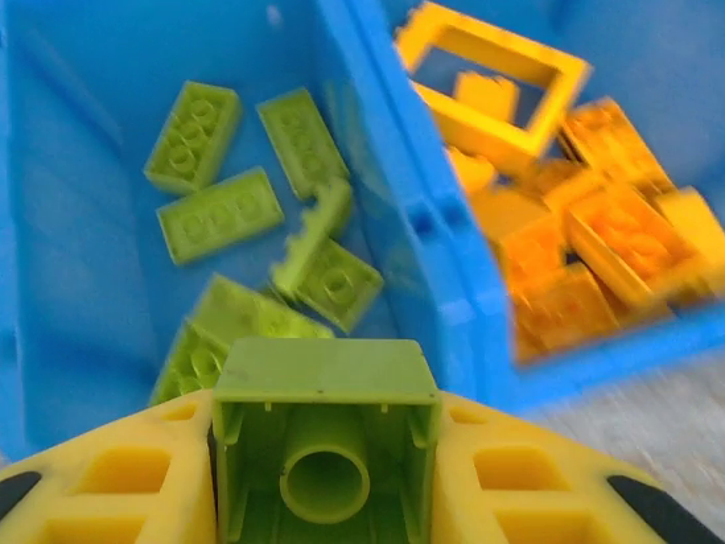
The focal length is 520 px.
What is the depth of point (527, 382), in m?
0.20
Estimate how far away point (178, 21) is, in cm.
26.7
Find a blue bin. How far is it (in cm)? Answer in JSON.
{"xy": [233, 1], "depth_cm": 26.4}
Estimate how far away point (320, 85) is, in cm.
29.1
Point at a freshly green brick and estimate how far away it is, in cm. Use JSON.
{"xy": [189, 153], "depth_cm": 29.4}
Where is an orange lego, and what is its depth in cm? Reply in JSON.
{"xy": [631, 247], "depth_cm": 22.8}
